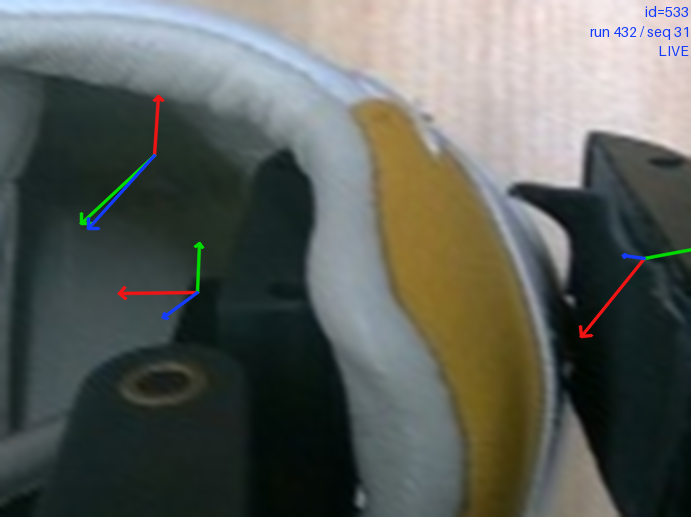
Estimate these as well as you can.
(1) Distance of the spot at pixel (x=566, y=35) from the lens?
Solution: Approximately 5.2 inches.
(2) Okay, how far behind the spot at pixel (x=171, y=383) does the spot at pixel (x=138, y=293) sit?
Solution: Approximately 1.6 inches.
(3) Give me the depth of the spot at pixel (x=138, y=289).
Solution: Approximately 4.6 inches.
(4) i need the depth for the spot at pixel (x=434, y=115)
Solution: Approximately 5.2 inches.
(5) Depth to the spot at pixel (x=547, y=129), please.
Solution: Approximately 5.2 inches.
